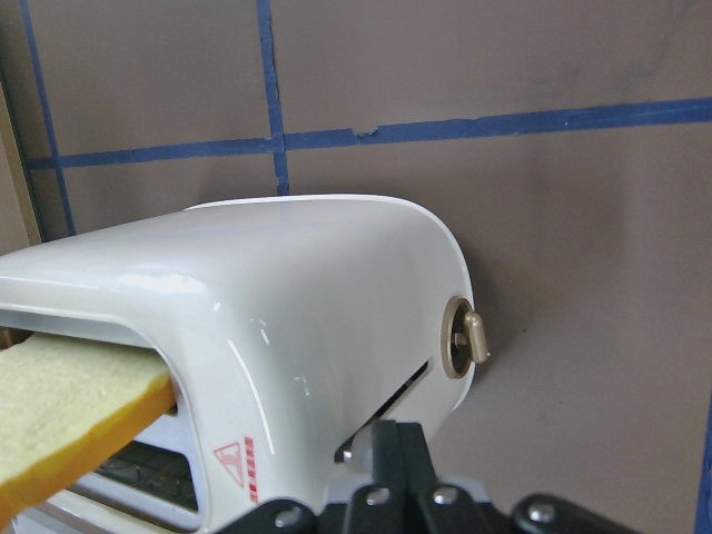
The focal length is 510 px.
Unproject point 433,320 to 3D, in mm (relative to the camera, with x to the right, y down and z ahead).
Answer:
(32, 26, 231)

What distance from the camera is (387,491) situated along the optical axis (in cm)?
11.3

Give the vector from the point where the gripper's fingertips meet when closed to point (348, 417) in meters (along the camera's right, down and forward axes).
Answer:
(-0.015, -0.008, 0.013)

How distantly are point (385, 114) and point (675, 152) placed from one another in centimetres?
14.3

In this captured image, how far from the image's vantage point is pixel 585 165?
0.244 m

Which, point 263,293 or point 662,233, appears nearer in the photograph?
point 263,293

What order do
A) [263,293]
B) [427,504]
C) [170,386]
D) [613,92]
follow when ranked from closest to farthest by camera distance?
[427,504], [263,293], [170,386], [613,92]

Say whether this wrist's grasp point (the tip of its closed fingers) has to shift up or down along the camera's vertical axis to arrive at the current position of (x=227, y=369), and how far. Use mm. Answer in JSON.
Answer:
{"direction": "up", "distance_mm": 28}

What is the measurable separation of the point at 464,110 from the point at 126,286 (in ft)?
0.597

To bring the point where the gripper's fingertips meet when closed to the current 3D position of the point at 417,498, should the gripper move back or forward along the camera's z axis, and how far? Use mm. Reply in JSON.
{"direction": "back", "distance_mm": 47}

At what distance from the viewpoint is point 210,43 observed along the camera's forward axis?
33.0 centimetres

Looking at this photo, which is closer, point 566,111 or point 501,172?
point 566,111

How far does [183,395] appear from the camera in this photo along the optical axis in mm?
179

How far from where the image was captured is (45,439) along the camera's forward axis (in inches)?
6.38

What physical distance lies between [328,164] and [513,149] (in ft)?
0.361

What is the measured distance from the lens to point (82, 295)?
0.184 m

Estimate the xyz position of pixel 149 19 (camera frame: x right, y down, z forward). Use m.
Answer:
(-0.145, -0.167, 0.350)

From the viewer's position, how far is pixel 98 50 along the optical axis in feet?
1.251

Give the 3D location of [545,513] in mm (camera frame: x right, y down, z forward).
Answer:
(37, 50, 103)

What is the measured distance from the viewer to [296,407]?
15.8cm

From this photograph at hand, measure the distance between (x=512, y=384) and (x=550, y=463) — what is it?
0.051 meters

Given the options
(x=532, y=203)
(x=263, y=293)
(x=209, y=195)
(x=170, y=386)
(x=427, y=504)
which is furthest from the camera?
(x=209, y=195)

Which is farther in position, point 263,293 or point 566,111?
point 566,111

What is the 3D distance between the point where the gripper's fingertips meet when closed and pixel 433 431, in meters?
0.082

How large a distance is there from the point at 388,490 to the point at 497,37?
21.6 cm

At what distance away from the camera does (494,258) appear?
0.277m
